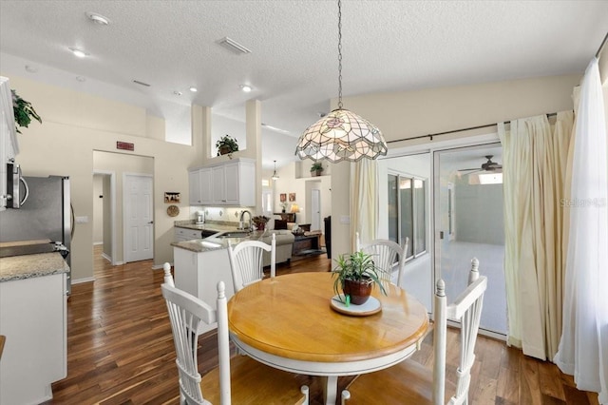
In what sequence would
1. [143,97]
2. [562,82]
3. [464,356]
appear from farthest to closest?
1. [143,97]
2. [562,82]
3. [464,356]

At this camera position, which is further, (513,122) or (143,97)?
(143,97)

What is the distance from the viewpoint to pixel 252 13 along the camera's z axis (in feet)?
7.51

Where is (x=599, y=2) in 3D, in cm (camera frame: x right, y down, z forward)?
(170, -115, 155)

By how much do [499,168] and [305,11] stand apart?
2417 millimetres

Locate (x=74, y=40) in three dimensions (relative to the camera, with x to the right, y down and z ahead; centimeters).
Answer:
(-256, -181, 301)

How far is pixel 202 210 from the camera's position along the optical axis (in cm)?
637

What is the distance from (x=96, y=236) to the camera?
8195 mm

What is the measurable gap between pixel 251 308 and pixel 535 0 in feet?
8.18

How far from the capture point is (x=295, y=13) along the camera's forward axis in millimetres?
2209

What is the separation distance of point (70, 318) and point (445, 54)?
488 cm

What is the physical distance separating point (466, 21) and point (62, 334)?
3.63m

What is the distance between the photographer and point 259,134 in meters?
5.05

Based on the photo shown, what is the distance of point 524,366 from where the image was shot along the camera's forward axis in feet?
7.54

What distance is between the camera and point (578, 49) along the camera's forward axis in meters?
2.02

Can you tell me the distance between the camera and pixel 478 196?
298cm

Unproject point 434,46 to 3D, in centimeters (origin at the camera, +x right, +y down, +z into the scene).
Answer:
(110, -132, 228)

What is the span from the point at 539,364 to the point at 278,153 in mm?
8581

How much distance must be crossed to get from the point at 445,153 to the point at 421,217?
4.65 feet

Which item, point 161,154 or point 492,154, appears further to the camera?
point 161,154

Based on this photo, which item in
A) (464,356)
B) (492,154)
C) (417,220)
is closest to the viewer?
(464,356)

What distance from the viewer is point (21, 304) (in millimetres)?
1770

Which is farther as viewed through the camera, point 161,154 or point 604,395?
point 161,154
